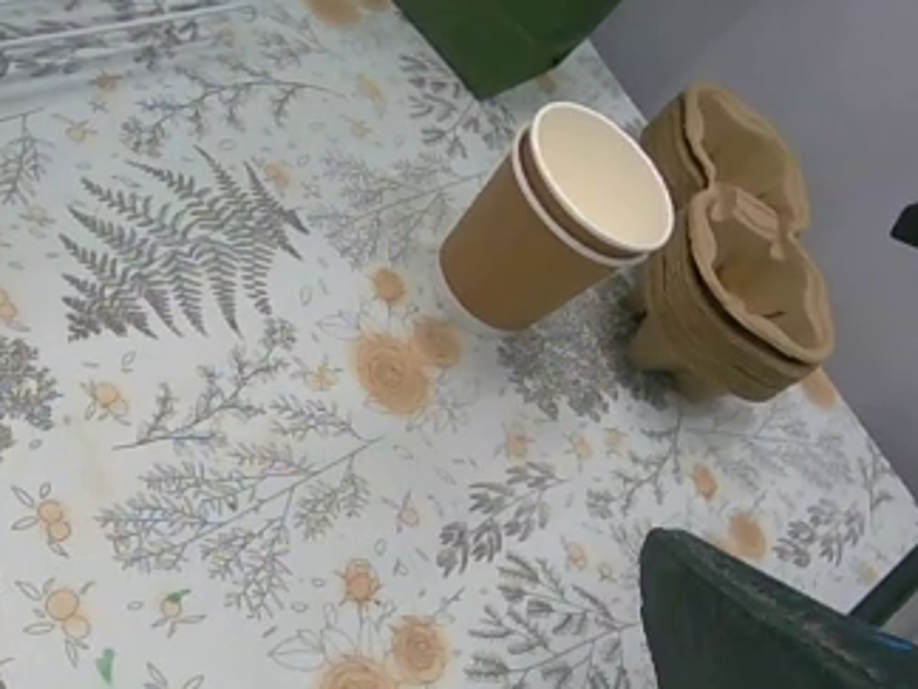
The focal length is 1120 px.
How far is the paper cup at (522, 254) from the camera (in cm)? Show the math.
Real span: about 6.9 cm
Edges: (471, 204), (568, 300)
Span in the image = sqrt((568 - 471)^2 + (300 - 204)^2) = 136 px
Depth = focal length * real span / span in the image = 1120 * 6.9 / 136 = 56.8 cm
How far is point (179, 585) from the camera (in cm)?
43.4
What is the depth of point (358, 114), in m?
0.639
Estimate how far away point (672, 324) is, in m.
0.613
